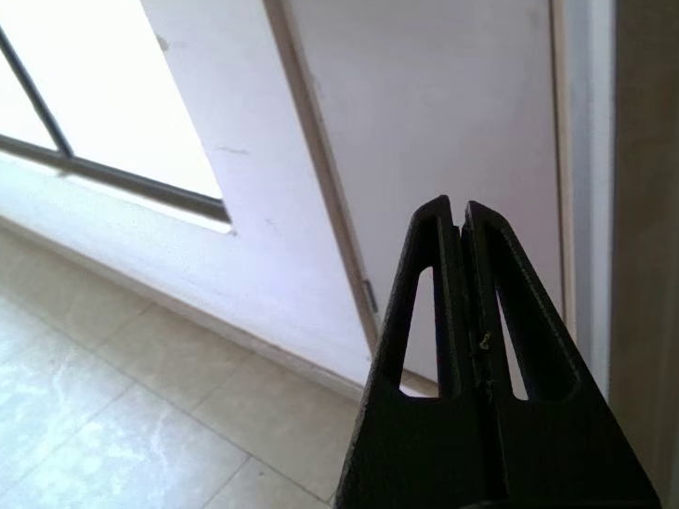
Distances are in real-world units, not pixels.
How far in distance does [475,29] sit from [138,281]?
6.550ft

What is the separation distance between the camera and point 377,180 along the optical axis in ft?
4.018

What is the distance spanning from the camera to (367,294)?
4.950 ft

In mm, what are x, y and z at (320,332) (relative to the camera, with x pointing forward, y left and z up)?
(1729, 49, -216)

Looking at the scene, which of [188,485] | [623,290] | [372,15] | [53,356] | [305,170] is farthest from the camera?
[53,356]

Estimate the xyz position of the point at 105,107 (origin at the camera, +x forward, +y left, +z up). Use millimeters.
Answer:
(1982, 736, 470)

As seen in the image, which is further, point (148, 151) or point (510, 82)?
point (148, 151)

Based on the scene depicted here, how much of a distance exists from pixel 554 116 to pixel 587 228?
0.870 feet

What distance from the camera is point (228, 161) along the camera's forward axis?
150.5 centimetres

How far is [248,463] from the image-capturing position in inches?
69.68

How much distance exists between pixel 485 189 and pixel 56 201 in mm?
2084

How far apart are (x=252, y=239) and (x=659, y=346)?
3.752ft

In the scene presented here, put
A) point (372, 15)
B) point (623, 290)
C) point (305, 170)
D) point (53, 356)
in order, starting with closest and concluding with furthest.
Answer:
point (623, 290)
point (372, 15)
point (305, 170)
point (53, 356)

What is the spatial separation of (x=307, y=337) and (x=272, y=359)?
11.69 inches

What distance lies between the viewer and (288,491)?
1.659 meters

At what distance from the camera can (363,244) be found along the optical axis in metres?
1.400

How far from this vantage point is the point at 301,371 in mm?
1943

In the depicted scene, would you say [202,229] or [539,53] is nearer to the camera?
[539,53]

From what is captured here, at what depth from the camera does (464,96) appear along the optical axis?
959mm

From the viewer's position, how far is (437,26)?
0.910 m

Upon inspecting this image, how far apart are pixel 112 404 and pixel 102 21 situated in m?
1.215

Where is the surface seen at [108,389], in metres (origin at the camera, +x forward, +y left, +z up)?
(2.178, 0.786, -0.461)

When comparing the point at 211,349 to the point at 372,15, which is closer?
the point at 372,15
